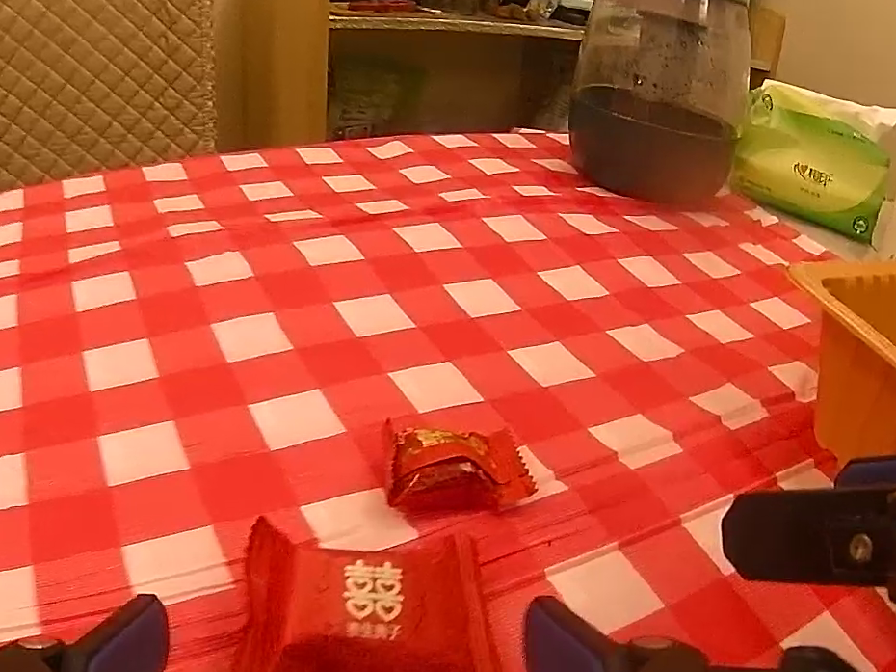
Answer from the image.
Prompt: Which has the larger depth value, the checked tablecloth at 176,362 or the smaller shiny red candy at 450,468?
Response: The checked tablecloth.

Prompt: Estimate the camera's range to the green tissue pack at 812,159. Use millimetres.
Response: ~456 millimetres.

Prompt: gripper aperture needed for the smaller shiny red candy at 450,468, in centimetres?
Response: ~2.4 centimetres.

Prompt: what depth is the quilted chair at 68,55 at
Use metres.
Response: ~0.844 metres.

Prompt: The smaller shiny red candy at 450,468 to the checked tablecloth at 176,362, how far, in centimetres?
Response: ~12.2 centimetres.

